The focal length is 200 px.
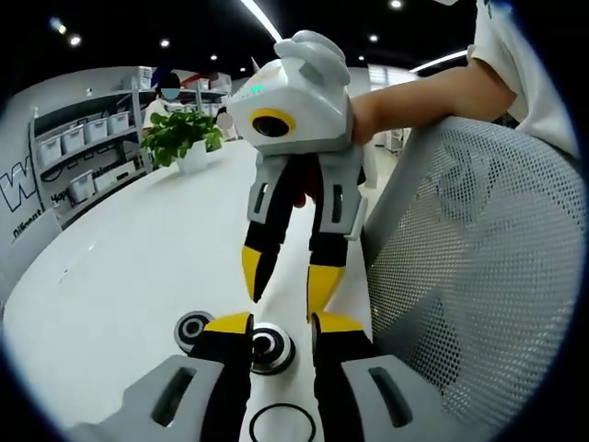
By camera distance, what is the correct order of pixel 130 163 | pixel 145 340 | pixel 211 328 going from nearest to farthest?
pixel 211 328
pixel 145 340
pixel 130 163

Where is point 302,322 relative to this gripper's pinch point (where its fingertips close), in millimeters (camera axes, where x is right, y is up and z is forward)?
(7, -27, 40)

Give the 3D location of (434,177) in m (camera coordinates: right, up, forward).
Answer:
(0.151, 0.050, 0.158)

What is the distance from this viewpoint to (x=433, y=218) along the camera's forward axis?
0.152m

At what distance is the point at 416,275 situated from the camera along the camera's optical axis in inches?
5.94

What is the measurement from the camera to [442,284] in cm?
11.8

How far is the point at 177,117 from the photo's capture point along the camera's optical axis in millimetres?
592

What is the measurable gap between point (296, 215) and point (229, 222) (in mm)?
115

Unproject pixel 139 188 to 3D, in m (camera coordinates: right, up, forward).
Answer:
(-0.702, 0.172, 0.699)

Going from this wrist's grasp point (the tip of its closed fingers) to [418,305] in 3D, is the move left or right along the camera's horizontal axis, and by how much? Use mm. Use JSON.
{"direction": "right", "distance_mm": 109}

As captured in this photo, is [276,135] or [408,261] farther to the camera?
[408,261]

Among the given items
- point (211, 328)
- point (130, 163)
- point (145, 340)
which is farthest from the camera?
point (130, 163)

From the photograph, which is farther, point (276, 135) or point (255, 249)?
point (255, 249)

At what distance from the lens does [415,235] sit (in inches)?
6.76

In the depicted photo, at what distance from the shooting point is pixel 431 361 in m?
0.089

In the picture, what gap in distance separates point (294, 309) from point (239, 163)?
69.0 cm

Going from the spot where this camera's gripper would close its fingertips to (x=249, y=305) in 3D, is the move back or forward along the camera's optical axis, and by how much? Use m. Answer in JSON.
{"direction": "forward", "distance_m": 0.060}

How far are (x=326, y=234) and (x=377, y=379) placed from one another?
0.315 ft

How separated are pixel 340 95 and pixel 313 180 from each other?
8.0cm

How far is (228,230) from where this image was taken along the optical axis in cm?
30.0

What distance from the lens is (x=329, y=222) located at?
130mm

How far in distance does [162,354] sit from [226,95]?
4859 millimetres

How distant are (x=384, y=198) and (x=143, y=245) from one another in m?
0.405

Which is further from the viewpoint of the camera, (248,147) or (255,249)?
(248,147)

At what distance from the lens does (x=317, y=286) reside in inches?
5.09

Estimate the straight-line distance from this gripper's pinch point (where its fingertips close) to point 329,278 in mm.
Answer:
34

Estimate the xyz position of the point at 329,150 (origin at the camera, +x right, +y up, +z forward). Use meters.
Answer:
(0.027, 0.052, 0.128)
